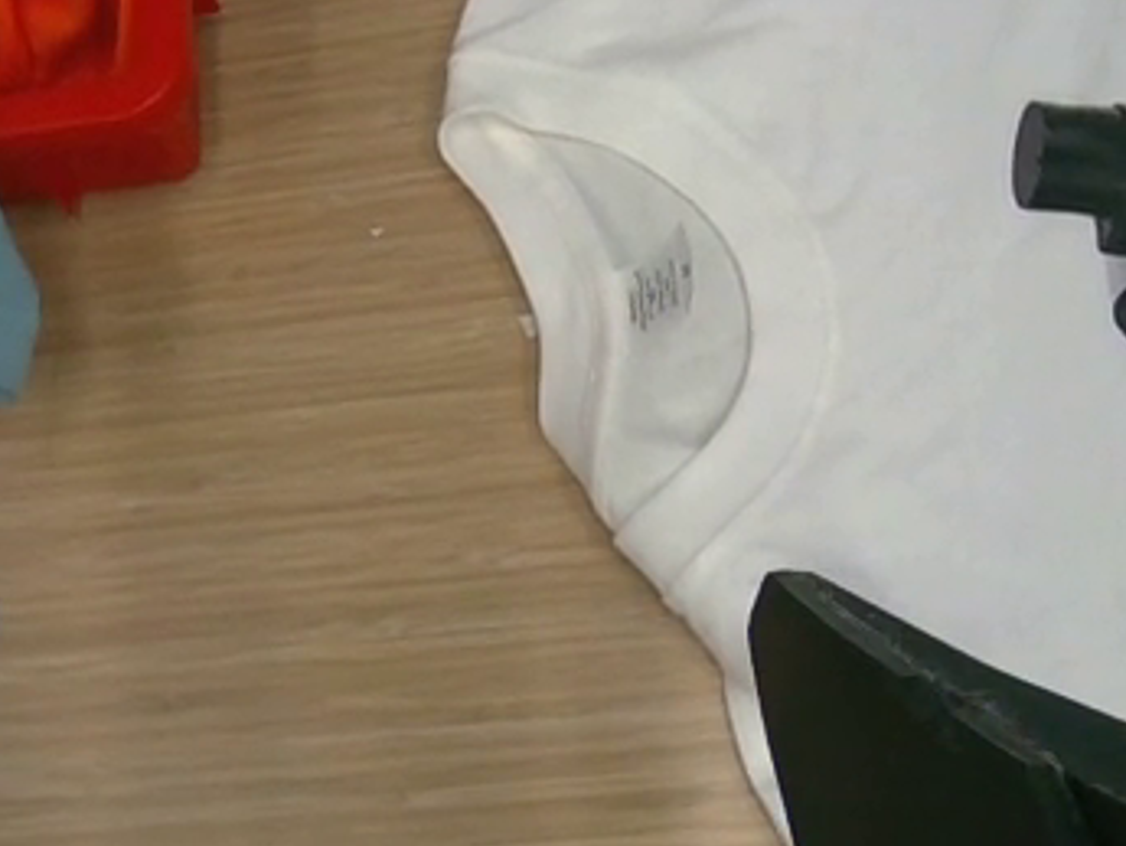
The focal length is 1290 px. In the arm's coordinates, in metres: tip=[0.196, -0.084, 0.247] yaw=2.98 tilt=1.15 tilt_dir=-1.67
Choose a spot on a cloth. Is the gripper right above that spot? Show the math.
Cloth: at (40, 1)
Spot straight below the gripper: (510, 715)
Gap right in the picture ≈ -0.135 m
Gap up in the picture ≈ 0.214 m
Picture right, in the arm's axes = (cos(yaw), sin(yaw)) = (cos(2.98), sin(2.98)) = (-0.987, 0.161)
Picture up, in the arm's axes = (-sin(yaw), cos(yaw)) = (-0.161, -0.987)
Move = gap right * picture right + gap up * picture up = -0.135 * (-0.987, 0.161) + 0.214 * (-0.161, -0.987) = (0.099, -0.233) m
Goal = tip + move = (0.196, -0.084) + (0.099, -0.233) = (0.295, -0.317) m
Distance to move = sqrt(0.099^2 + (-0.233)^2) = 0.253 m
Lined up (within 0.02 m)? 0.253 >= 0.02, so no
